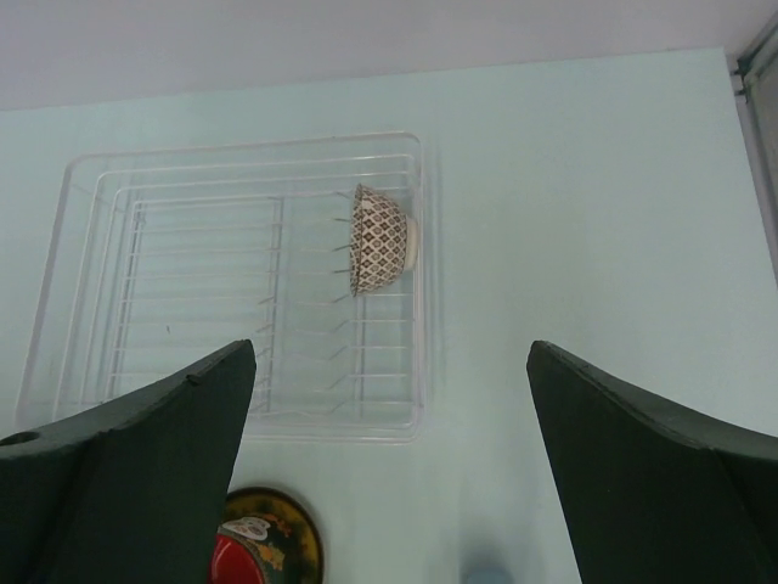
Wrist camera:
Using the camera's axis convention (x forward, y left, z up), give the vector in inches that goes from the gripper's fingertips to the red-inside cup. (9.5, 4.9, -8.2)
